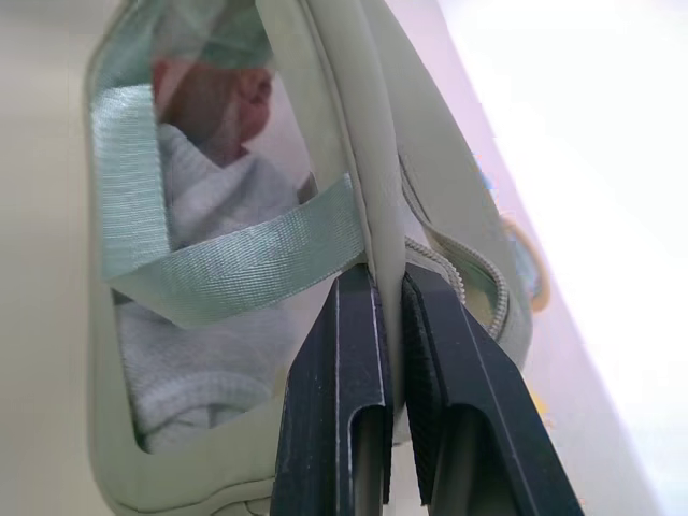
Looking through the camera, the surface at (x=464, y=285) is about 110 mm away.
In terms of distance to the camera, between the surface at (x=502, y=270) and the surface at (x=521, y=189) the larger belongs to the surface at (x=521, y=189).
Measured from the camera, the surface at (x=230, y=490) is 109 mm away.
Taking depth into account, the surface at (x=238, y=235) and the surface at (x=516, y=323) are 73 mm apart.
